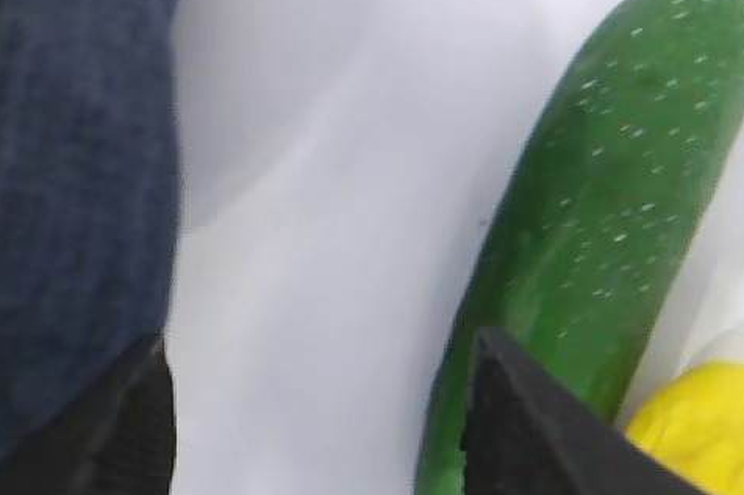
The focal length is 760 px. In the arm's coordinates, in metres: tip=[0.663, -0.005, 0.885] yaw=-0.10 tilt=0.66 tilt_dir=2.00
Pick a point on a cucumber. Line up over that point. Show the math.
Cucumber: at (615, 189)
Going straight down, the gripper lands at: (438, 356)
Error right in the picture ~ 0.047 m
Error up in the picture ~ 0.038 m
Picture right, in the arm's axes = (cos(yaw), sin(yaw)) = (cos(-0.10), sin(-0.10)) = (0.995, -0.100)
Picture up, in the arm's axes = (-sin(yaw), cos(yaw)) = (0.100, 0.995)
Move = error right * picture right + error up * picture up = 0.047 * (0.995, -0.100) + 0.038 * (0.100, 0.995) = (0.051, 0.033) m
Target = tip + move = (0.663, -0.005) + (0.051, 0.033) = (0.714, 0.028) m
Length of the move = sqrt(0.051**2 + 0.033**2) = 0.061 m
Already lined up (within 0.02 m)? 0.061 >= 0.02, so no
